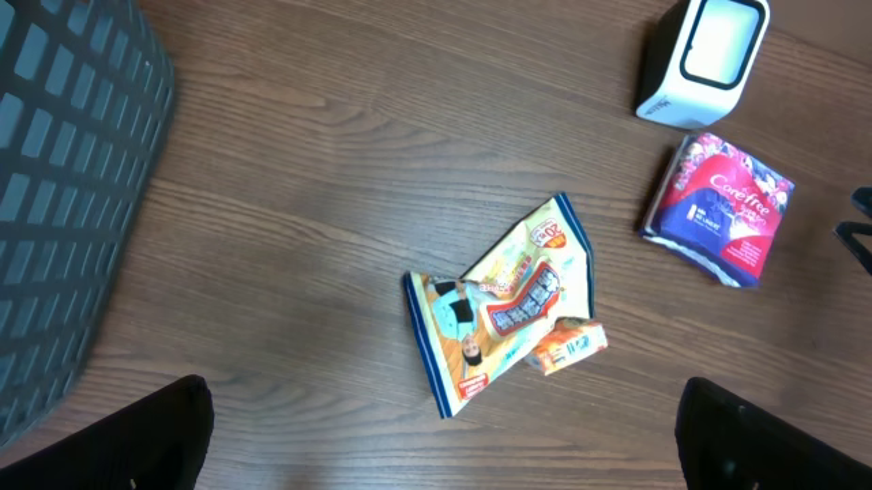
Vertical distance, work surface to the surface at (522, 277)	30 mm
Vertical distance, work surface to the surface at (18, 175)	179 mm
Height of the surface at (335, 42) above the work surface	0 mm
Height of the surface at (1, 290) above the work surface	158 mm
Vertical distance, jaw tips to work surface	359 mm
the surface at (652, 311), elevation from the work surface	0 mm
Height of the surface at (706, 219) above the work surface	57 mm
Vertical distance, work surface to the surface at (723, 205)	58 mm
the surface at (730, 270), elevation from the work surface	52 mm
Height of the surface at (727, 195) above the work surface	58 mm
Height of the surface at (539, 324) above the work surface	71 mm
